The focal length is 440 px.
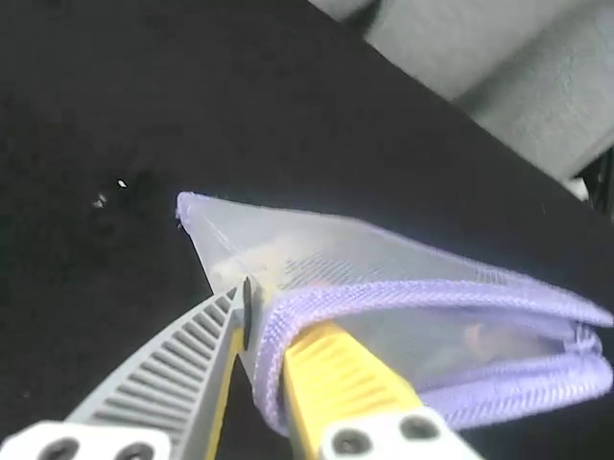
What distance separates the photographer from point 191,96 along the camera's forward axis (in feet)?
1.067

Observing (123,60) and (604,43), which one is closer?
(123,60)

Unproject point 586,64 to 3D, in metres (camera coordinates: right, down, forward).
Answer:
(0.293, -0.161, 0.440)

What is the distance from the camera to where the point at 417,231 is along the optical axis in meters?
0.341

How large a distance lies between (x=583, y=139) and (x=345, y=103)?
12.82 inches

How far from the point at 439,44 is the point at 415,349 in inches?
15.29

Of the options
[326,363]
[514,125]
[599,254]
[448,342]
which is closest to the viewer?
[326,363]

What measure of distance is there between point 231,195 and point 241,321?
0.193 metres

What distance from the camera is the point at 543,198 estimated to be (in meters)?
0.390

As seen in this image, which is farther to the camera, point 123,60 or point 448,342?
point 123,60

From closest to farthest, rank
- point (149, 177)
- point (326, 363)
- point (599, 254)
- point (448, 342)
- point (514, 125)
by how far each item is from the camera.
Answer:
point (326, 363) → point (448, 342) → point (149, 177) → point (599, 254) → point (514, 125)

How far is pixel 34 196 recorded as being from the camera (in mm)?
268

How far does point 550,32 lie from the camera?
423 millimetres

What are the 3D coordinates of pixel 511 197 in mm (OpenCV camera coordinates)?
(187, -23, 380)

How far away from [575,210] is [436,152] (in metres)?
0.143

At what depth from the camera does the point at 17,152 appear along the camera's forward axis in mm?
274

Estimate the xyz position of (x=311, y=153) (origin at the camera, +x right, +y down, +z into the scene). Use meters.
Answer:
(0.012, -0.055, 0.338)

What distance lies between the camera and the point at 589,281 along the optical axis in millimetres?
374

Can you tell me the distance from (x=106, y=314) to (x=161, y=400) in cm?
19.3

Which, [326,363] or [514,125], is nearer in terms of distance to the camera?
[326,363]

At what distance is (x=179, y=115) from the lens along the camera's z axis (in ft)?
1.040

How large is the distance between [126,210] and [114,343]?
0.273 feet

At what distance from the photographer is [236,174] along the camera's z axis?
1.028 feet
